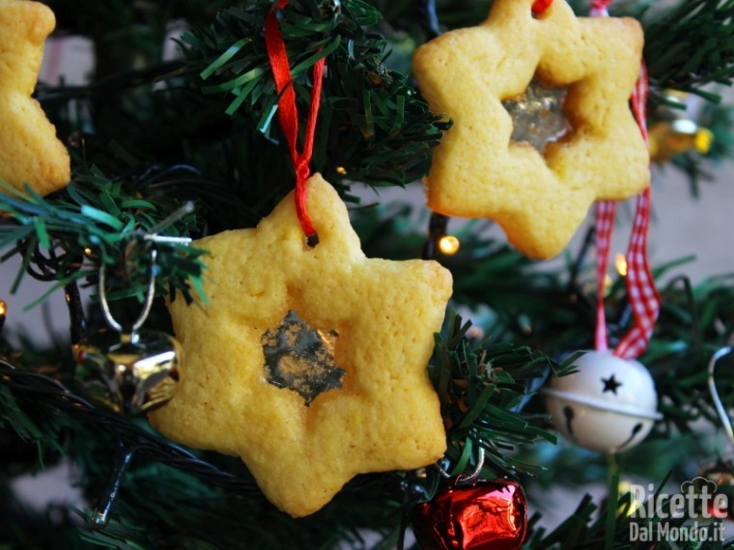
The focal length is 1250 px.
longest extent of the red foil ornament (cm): 2.5
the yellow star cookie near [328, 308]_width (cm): 7.1
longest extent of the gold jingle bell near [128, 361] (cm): 3.3
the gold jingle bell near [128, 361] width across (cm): 2.0
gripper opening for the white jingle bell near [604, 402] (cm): 2.9
